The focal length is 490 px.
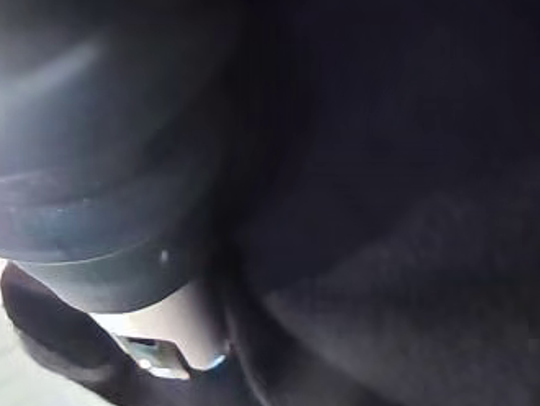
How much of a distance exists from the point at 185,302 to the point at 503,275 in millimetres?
54

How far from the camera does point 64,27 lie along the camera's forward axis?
0.164 ft

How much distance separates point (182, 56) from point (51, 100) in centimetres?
1.5

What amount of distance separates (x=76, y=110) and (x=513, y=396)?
0.075m

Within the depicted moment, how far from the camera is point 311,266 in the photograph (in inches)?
3.16

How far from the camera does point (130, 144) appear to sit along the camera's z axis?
2.45 inches

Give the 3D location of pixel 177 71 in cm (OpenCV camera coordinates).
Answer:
(-1.1, -1.6, 6.0)

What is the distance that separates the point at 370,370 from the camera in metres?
0.077

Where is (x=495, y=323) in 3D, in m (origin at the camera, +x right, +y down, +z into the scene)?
(0.038, 0.020, 0.079)

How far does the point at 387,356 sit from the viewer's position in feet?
0.249

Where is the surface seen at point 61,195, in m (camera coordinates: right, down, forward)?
(-0.026, -0.001, 0.063)

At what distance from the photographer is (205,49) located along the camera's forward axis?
6.3 cm

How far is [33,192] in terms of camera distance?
0.063 m

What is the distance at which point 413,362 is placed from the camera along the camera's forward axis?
75mm

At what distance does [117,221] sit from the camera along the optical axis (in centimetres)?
6.6
